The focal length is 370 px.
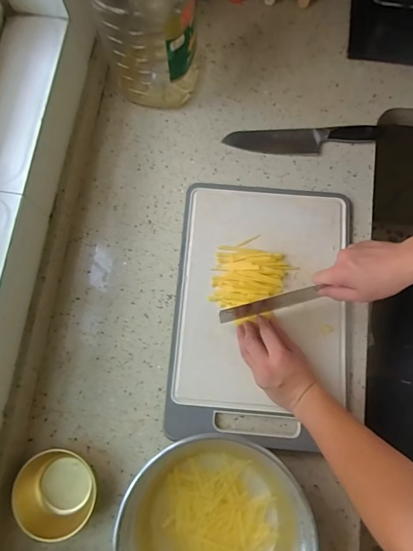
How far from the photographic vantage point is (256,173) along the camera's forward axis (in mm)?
679

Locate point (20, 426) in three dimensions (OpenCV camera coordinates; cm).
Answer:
(-28.1, 22.8, 56.3)

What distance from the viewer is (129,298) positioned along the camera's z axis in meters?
0.63

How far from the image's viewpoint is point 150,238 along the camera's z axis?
0.65 metres

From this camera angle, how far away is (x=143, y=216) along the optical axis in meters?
0.66

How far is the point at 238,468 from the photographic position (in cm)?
54.5

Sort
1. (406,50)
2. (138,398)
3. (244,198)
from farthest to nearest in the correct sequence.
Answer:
(406,50) > (244,198) > (138,398)

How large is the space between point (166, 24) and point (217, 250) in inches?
13.54

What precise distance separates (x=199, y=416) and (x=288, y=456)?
147 millimetres

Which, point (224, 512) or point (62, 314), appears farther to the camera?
point (62, 314)

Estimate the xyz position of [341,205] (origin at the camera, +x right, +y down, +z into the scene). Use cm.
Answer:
(23.6, -12.2, 65.2)

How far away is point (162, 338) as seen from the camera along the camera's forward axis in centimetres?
61.6

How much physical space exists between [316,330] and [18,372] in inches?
18.26

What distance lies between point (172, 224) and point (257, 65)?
36.2cm

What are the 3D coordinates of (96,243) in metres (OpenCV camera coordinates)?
(-0.190, -0.055, 0.646)

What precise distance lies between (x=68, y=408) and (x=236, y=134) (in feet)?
1.82

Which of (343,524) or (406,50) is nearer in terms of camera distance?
(343,524)

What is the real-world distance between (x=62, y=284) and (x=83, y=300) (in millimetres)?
48

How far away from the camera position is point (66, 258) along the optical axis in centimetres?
64.6

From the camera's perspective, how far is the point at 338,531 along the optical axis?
551mm

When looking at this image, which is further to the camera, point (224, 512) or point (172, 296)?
point (172, 296)

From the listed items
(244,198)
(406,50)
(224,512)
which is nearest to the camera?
(224,512)

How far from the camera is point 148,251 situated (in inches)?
25.46
